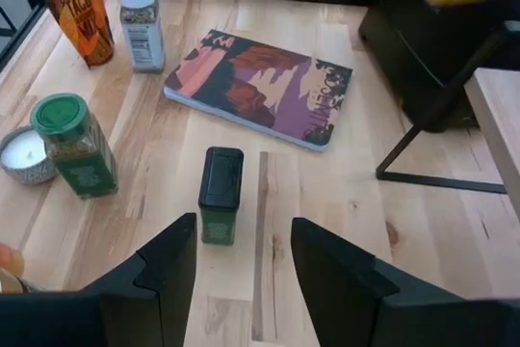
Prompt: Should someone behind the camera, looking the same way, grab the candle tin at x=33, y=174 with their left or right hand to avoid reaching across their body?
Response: Left.

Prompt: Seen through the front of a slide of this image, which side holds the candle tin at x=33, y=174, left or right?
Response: Left.

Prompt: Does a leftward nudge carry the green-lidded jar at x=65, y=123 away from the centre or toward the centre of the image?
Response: Away from the centre.

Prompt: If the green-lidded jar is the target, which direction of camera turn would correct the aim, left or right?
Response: Left.

